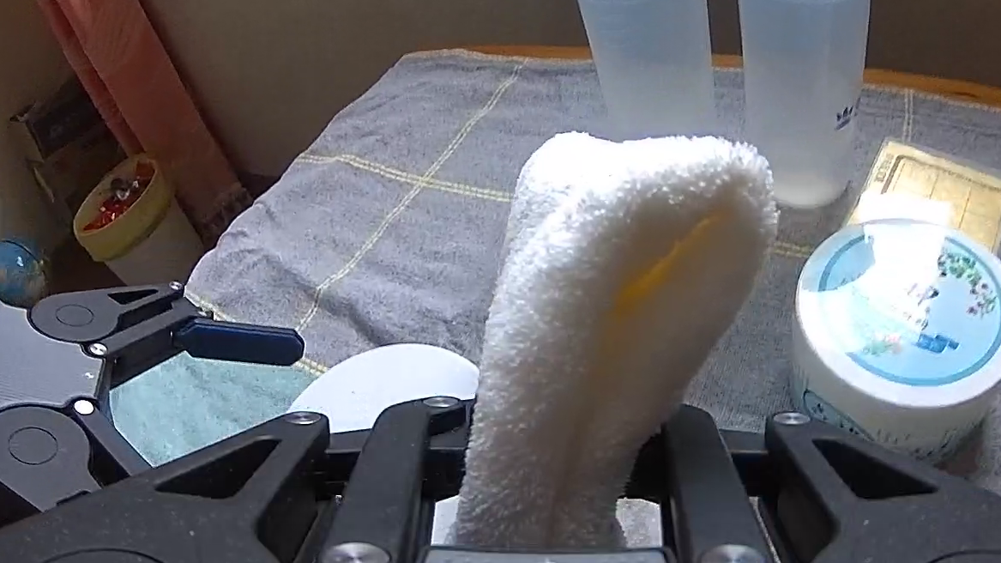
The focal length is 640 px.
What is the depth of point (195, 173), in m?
1.34
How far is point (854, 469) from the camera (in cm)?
7.5
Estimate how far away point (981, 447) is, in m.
0.22
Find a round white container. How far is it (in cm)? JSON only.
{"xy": [908, 321], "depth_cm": 21.2}
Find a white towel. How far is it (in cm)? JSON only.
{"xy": [636, 247], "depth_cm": 7.7}
